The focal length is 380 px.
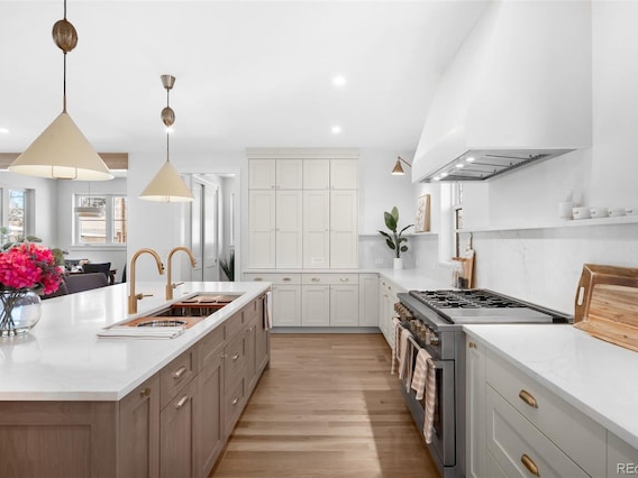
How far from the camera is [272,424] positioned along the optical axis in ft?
8.71

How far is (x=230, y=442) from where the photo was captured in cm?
243

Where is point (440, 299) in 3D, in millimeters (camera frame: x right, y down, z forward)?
(843, 415, 2567)

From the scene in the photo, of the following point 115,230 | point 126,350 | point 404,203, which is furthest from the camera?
point 115,230

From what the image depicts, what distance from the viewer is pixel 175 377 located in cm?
151

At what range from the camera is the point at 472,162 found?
2205 mm

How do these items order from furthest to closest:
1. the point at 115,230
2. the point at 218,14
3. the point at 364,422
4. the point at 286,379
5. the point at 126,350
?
the point at 115,230 → the point at 286,379 → the point at 364,422 → the point at 218,14 → the point at 126,350

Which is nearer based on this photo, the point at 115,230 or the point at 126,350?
the point at 126,350

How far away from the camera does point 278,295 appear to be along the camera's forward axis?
207 inches

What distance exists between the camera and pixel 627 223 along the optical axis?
1525 millimetres

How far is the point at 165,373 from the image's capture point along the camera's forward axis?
141cm

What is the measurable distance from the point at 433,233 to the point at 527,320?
2734mm

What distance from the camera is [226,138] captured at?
195 inches

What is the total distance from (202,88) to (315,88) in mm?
985

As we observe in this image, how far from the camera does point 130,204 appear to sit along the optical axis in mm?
5710

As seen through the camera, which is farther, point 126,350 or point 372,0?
point 372,0

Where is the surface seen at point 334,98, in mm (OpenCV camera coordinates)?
(145, -1321, 3517)

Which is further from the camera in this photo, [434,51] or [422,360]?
[434,51]

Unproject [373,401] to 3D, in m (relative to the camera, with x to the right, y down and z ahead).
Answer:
(0.44, 1.30, 3.00)

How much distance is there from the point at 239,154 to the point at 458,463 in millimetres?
4841

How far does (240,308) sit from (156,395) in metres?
1.20

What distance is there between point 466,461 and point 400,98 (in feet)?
9.61

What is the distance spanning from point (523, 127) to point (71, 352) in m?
2.22
